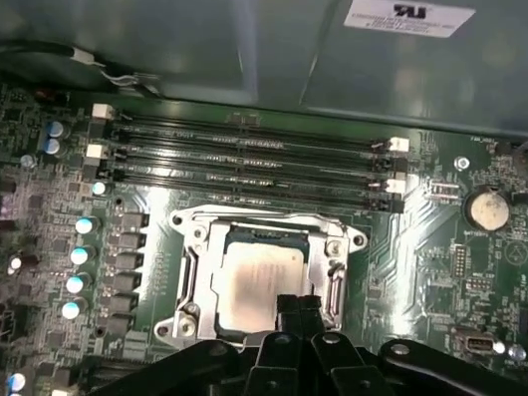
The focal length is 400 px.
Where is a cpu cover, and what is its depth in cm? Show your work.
Position in the image: (197, 269)
Opposite edges: (179, 275), (344, 290)
Size in pixels = sqrt((344 - 179)^2 + (290 - 275)^2) = 166 px
Physical size ≈ 8.3 cm
Depth = focal length * physical size / size in pixels = 400 * 8.3 / 166 = 20.0 cm
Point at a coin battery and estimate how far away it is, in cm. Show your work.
Position in the image: (488, 208)
Opposite edges: (470, 193), (503, 226)
Size in pixels = sqrt((503 - 470)^2 + (226 - 193)^2) = 47 px
Physical size ≈ 2.3 cm
Depth = focal length * physical size / size in pixels = 400 * 2.3 / 47 = 19.6 cm
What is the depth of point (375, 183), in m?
0.203
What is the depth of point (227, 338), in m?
0.194
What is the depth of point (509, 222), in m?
0.209
